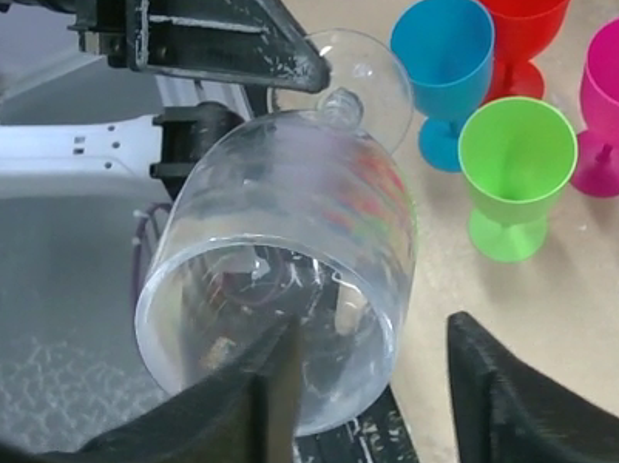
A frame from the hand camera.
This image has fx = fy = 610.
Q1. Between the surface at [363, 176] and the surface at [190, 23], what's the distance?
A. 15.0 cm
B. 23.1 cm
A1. A

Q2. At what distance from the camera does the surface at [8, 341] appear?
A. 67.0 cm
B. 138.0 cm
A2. A

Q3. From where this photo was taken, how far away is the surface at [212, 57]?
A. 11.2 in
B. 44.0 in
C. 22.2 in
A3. A

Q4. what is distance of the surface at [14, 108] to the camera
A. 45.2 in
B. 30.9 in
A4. B

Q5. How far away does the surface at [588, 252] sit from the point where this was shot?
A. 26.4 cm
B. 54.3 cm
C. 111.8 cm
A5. B

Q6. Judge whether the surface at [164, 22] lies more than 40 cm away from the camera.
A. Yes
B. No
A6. B

